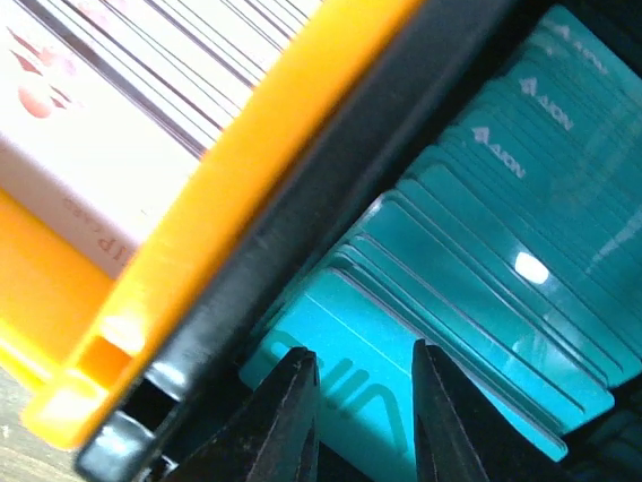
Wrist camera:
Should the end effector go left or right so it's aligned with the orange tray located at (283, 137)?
left
